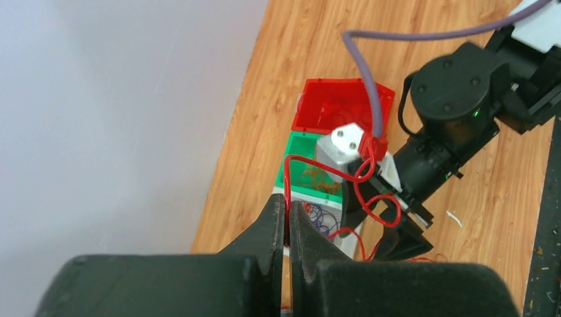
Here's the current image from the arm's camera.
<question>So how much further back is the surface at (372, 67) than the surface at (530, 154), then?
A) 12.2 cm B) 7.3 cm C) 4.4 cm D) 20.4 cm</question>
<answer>D)</answer>
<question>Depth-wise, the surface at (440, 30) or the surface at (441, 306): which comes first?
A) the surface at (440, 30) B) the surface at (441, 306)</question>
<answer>B)</answer>
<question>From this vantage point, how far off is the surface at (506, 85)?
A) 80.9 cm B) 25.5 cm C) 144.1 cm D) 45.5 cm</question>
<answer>B)</answer>
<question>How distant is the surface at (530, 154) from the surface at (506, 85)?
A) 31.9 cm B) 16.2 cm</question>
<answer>A)</answer>
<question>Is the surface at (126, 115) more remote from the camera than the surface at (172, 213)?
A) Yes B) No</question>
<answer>B)</answer>
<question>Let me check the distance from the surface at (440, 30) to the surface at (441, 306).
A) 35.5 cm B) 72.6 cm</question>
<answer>B)</answer>
